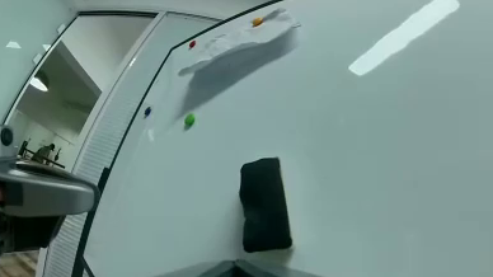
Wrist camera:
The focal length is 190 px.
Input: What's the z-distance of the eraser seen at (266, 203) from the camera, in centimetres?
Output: Approximately 20.9 cm.
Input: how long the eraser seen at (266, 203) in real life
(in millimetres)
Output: My estimate is 107 mm.
